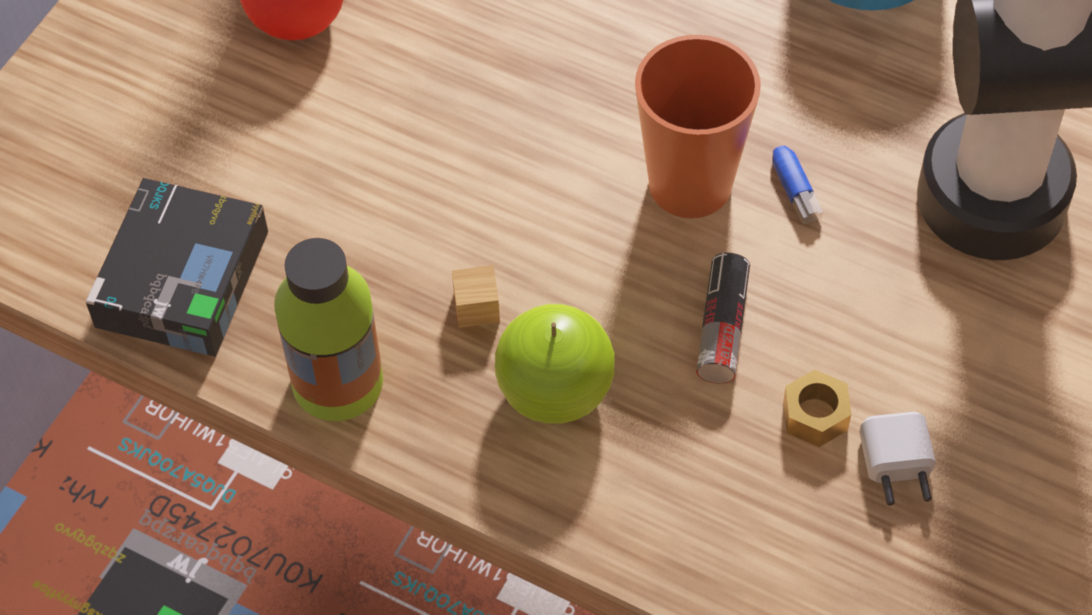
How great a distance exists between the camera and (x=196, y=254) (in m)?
1.163

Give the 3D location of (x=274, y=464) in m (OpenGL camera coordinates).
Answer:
(-0.261, -0.152, -2.101)

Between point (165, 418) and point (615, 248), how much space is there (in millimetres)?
1031

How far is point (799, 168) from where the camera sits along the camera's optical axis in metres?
1.208

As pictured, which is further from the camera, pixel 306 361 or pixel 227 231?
pixel 227 231

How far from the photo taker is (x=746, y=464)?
3.683ft

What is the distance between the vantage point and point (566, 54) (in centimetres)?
126.7

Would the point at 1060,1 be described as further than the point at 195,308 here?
No

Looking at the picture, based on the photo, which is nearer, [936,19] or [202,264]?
[202,264]

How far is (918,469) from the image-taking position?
3.624 ft

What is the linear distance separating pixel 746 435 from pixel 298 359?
23.5cm

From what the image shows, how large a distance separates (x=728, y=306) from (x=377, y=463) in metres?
0.202

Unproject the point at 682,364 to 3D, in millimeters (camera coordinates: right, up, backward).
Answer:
(72, -30, -1155)

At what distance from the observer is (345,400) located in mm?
1124

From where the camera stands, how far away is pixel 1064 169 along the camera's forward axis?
1175 millimetres

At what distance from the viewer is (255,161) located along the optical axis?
123.0 cm

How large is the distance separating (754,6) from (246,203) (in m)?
0.327
